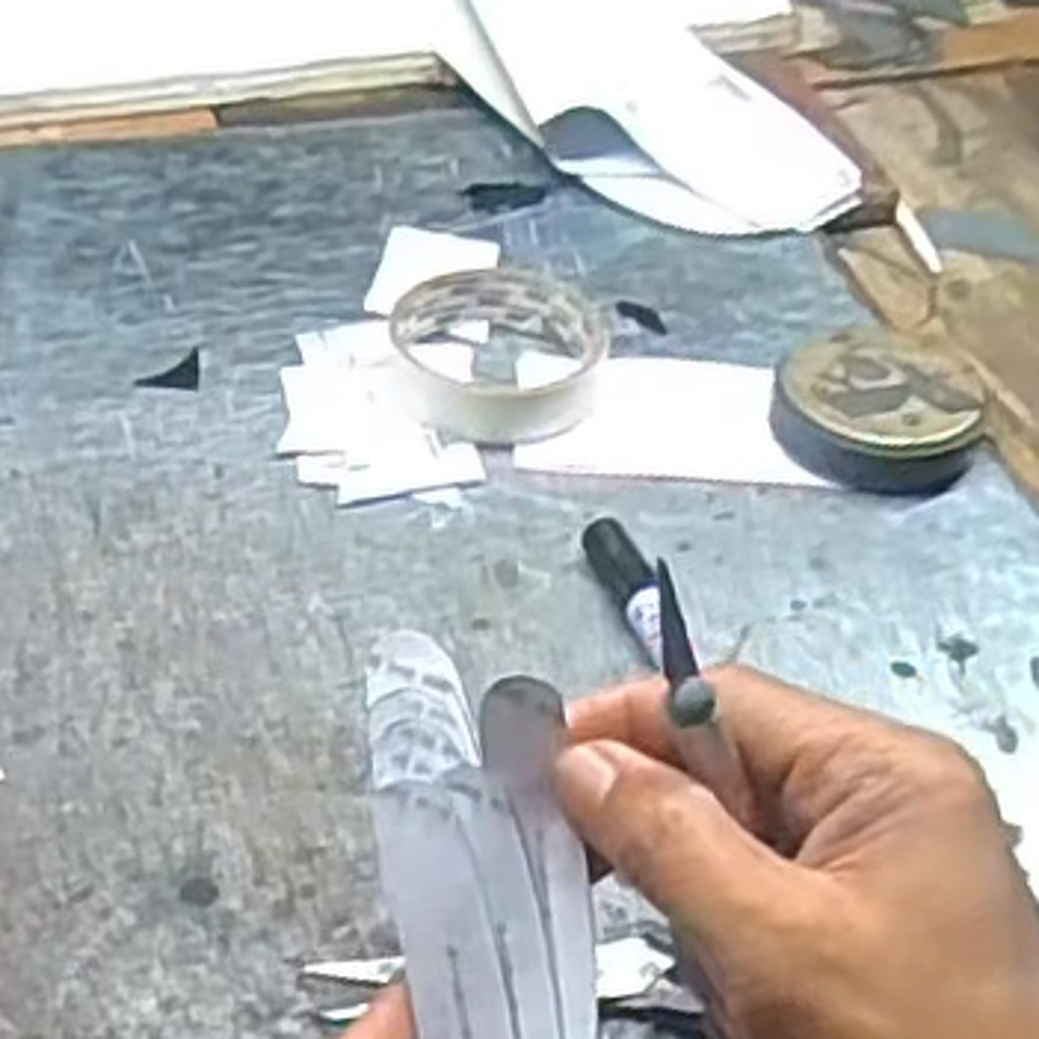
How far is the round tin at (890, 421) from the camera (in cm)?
62.2
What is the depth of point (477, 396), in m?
0.631
